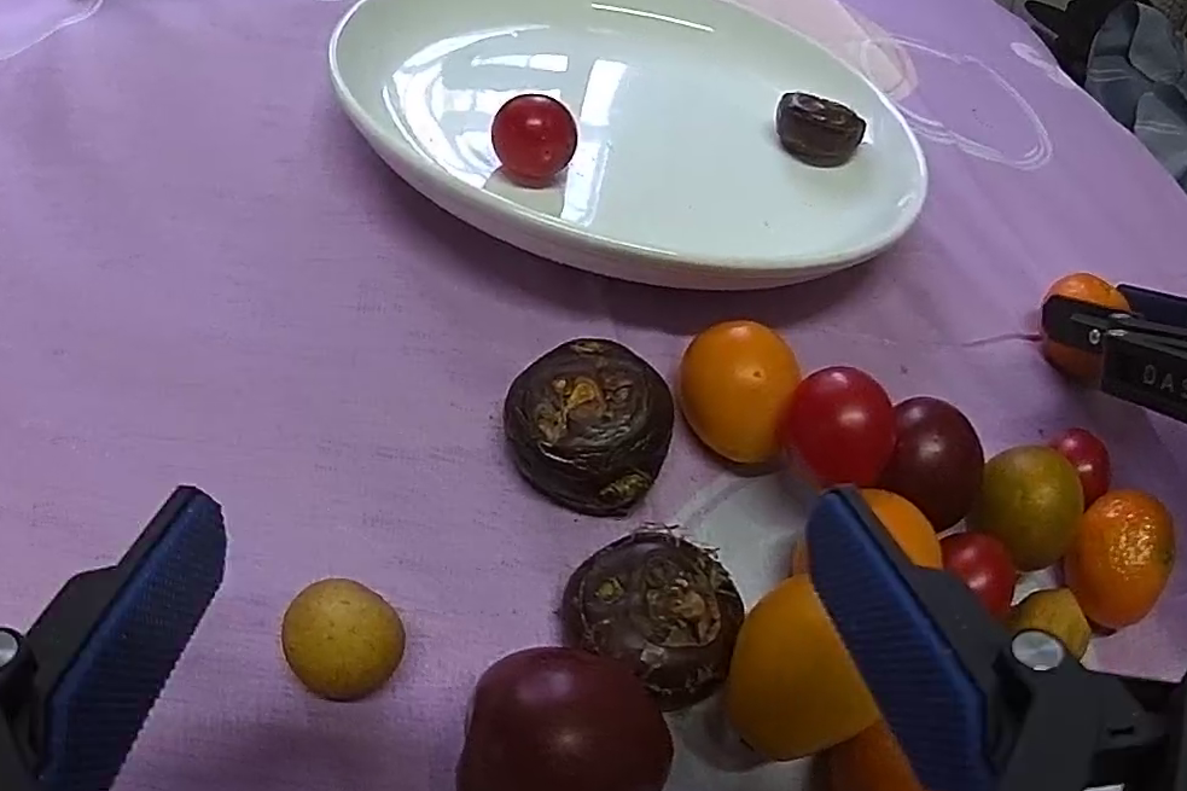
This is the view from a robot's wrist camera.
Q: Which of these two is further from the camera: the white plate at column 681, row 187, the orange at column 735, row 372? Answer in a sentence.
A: Comparing the white plate at column 681, row 187 with the orange at column 735, row 372, the object at greater depth is the white plate.
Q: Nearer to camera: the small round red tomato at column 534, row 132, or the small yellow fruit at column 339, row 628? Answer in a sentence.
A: Between the small yellow fruit at column 339, row 628 and the small round red tomato at column 534, row 132, the nearer to the camera turns out to be the small yellow fruit.
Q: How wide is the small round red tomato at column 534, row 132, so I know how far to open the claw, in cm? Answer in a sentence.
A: For the small round red tomato at column 534, row 132, the width is 3.1 centimetres.
